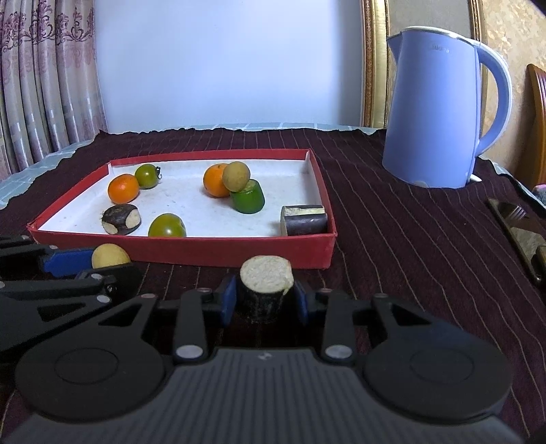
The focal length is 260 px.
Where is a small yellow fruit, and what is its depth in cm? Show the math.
Position in the image: (235, 176)
Opposite edges: (226, 188), (244, 164)
Size in the image = sqrt((244 - 226)**2 + (188 - 164)**2) = 30 px
Physical size ~ 2.9 cm
Depth = focal length * physical size / size in the image = 260 * 2.9 / 30 = 25.1 cm
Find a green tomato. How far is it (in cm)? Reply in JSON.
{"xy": [166, 225], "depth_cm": 19.8}
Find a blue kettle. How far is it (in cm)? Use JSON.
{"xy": [433, 141], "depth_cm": 27.5}
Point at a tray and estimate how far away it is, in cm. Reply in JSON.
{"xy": [179, 187], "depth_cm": 32.3}
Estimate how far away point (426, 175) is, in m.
0.296
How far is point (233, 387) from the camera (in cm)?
4.5
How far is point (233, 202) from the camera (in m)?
0.259
